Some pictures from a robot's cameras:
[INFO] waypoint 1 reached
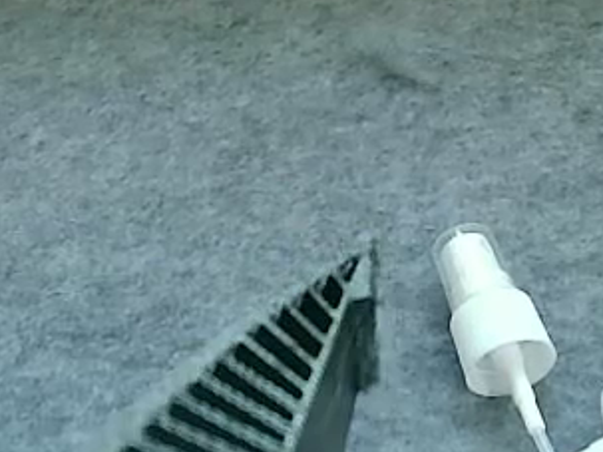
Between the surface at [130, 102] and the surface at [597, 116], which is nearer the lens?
The surface at [597, 116]
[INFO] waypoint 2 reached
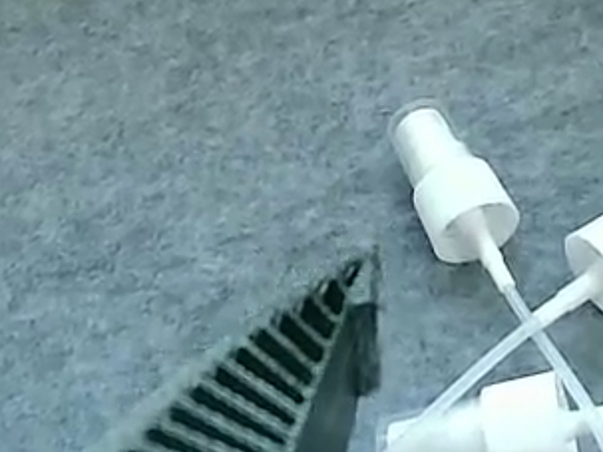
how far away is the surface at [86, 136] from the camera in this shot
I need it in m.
Roughly 0.296 meters
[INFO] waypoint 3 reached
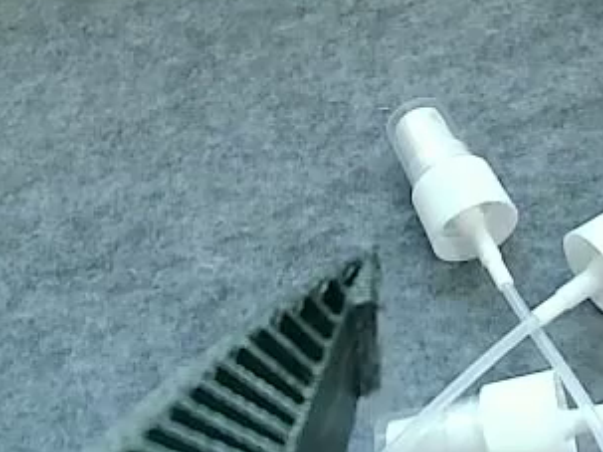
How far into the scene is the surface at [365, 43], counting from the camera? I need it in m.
Roughly 0.276 meters
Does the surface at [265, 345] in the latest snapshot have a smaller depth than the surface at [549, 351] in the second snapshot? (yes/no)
Yes
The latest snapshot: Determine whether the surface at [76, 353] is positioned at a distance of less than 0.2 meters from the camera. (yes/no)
No
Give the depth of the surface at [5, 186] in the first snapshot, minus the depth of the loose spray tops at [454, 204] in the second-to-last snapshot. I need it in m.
0.099 meters
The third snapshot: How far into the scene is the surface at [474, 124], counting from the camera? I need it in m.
Roughly 0.247 meters
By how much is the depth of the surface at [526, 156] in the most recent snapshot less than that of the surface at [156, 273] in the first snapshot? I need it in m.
0.038 meters
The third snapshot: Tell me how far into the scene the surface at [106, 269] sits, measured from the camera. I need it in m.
Roughly 0.267 meters
